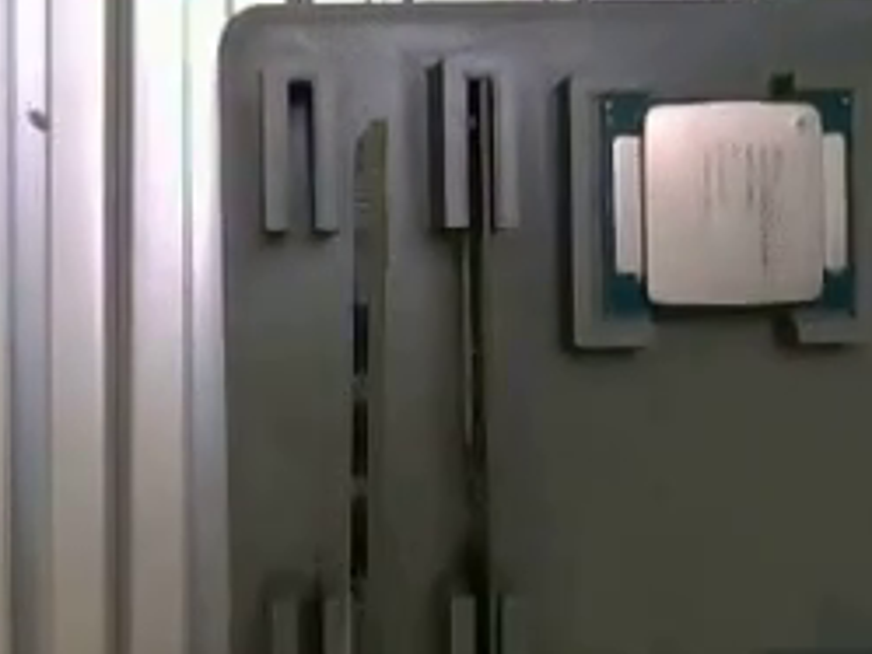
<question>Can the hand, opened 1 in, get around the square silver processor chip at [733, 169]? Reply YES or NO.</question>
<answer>NO</answer>
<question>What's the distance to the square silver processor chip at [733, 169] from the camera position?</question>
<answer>approx. 0.285 m</answer>
